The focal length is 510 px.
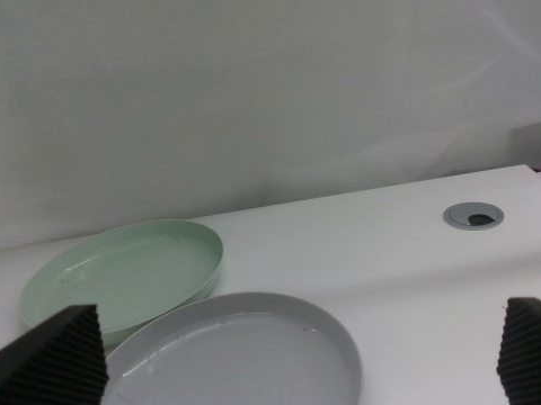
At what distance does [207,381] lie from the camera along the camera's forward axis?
0.358m

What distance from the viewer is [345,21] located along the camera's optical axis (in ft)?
1.820

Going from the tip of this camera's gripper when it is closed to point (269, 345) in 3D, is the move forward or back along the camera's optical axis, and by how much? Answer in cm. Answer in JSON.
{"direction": "forward", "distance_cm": 26.3}

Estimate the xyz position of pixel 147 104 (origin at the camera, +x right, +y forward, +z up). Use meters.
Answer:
(-0.135, 0.565, 0.108)

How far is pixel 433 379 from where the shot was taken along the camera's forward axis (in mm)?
332

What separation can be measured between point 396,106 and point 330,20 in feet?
0.427

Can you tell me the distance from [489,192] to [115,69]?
1.412 ft

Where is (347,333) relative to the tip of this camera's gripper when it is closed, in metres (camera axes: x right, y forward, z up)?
(0.044, 0.239, -0.061)

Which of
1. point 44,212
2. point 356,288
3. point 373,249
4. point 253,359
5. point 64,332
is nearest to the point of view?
point 64,332

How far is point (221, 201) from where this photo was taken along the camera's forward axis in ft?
2.059

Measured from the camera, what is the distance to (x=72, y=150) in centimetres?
57.4

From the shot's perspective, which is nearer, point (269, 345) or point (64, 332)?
point (64, 332)

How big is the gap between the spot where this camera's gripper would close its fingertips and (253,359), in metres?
0.266

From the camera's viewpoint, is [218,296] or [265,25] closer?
[218,296]

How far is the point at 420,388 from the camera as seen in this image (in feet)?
1.070

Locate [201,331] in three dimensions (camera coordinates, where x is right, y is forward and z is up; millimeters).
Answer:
(-55, 407, -102)

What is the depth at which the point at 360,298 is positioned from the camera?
0.421 metres

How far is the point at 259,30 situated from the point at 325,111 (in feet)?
0.391

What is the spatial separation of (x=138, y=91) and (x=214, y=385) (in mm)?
336

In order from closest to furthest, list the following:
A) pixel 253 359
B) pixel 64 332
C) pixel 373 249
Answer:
1. pixel 64 332
2. pixel 253 359
3. pixel 373 249

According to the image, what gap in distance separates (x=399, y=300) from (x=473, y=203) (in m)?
0.194

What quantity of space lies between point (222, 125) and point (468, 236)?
29.1 centimetres

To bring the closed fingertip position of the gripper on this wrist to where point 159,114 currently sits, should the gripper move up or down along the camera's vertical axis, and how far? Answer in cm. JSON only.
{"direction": "up", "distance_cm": 13.0}

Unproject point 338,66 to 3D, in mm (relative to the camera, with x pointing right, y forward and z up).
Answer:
(77, 576, 154)

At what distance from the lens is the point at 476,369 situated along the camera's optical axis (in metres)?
0.335

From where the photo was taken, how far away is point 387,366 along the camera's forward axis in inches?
13.67

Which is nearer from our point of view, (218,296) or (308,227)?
(218,296)
